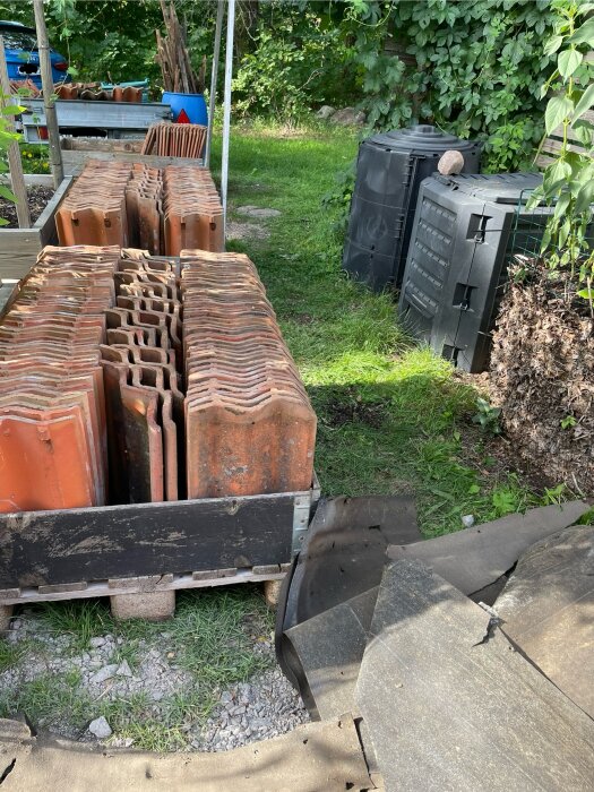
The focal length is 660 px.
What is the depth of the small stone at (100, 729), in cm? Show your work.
Edge pixels: (94, 719), (104, 739)
Real span ≈ 8.1 cm
Span in pixels = √((104 - 94)² + (739 - 719)²) = 22 px
Distance from the camera = focal length × real span / span in pixels = 660 × 8.1 / 22 = 243.0 cm
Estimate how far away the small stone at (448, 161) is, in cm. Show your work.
Edge pixels: (437, 163), (464, 163)
Real span ≈ 22.6 cm
Span in pixels = 464 - 437 = 27 px
Distance from the camera = focal length × real span / span in pixels = 660 × 22.6 / 27 = 552.4 cm
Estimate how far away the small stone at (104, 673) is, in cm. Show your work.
Edge pixels: (90, 681), (118, 666)
Real span ≈ 12.6 cm
Span in pixels = √((118 - 90)² + (681 - 666)²) = 32 px
Distance from the camera = focal length × real span / span in pixels = 660 × 12.6 / 32 = 259.9 cm
